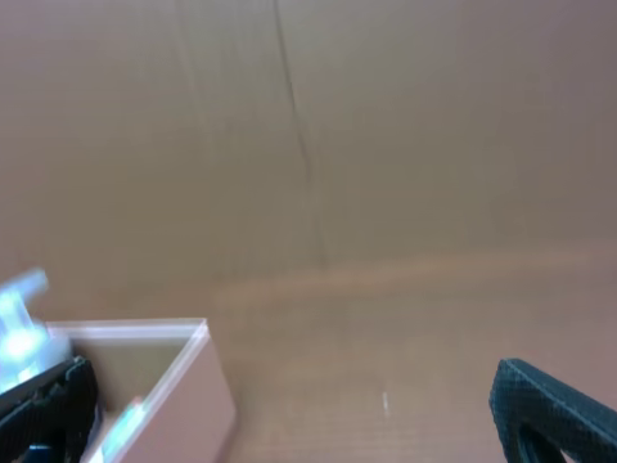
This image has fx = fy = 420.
### Please tell me the depth of the spot at pixel column 247, row 54 as seen from the camera. Use millimeters. Tell me briefly.
I'd estimate 559 millimeters.

### What distance is the spot at pixel column 590, row 188 from the camera at? Use millimeters. Tell me briefly.
The camera is 559 millimeters from the spot at pixel column 590, row 188.

### How much farther from the camera is the spot at pixel column 52, row 215 than the spot at pixel column 459, row 328? Use millimeters. Tell me briefly.
249 millimeters.

